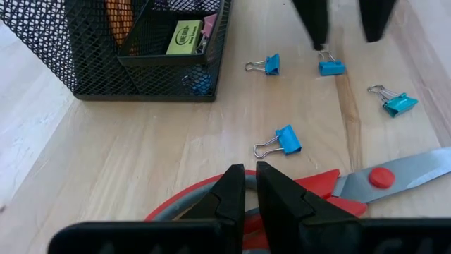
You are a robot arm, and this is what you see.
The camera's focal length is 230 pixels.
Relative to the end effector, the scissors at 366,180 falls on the right.
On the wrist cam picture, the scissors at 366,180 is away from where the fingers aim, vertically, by 0.8 cm down.
